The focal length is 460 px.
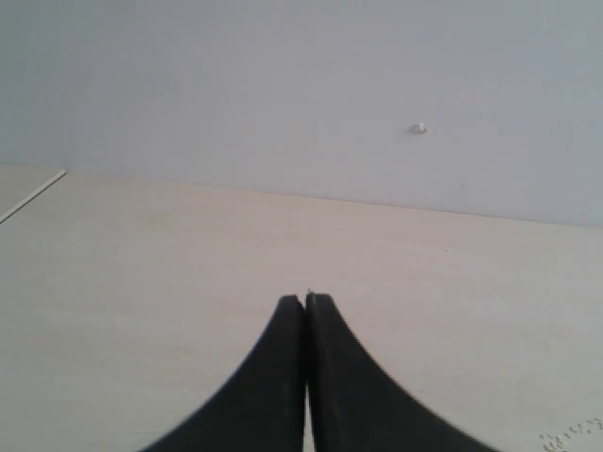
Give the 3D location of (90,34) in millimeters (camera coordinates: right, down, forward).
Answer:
(-278, -227, 623)

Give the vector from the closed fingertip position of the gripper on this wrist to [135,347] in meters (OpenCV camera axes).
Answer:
(-0.148, 0.095, 0.294)

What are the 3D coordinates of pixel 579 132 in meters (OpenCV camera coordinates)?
(0.382, -0.099, 0.638)

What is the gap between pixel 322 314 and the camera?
10.4 centimetres

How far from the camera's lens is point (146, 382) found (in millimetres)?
381

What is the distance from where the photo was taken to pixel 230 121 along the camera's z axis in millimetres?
672

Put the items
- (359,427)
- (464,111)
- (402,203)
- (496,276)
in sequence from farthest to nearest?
(402,203), (464,111), (496,276), (359,427)

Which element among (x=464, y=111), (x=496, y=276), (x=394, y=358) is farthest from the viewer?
(x=464, y=111)

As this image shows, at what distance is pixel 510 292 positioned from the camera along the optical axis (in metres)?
0.538

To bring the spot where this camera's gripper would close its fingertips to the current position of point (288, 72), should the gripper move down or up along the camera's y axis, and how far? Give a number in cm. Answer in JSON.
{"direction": "up", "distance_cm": 21.1}

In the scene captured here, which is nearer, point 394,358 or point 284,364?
point 284,364

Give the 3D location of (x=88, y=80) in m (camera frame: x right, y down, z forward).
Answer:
(-0.297, -0.175, 0.656)

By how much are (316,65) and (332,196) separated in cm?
20.2

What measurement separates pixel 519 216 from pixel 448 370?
379 millimetres

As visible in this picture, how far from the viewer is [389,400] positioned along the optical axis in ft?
0.232

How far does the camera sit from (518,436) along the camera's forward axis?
0.362 m

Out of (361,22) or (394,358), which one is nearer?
(394,358)

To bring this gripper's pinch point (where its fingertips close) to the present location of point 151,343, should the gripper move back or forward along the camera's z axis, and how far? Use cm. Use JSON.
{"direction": "forward", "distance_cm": 30.1}

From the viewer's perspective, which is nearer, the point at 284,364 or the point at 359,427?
the point at 359,427

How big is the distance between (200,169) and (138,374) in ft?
1.253

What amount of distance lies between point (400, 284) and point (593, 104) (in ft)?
1.187

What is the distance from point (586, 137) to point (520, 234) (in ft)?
0.520

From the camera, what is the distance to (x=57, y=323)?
0.434 meters

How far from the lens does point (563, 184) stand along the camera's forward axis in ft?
2.228

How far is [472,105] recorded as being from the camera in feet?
2.071

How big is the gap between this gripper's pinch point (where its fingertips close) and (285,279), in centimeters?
41.0

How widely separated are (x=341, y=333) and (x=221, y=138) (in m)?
0.618
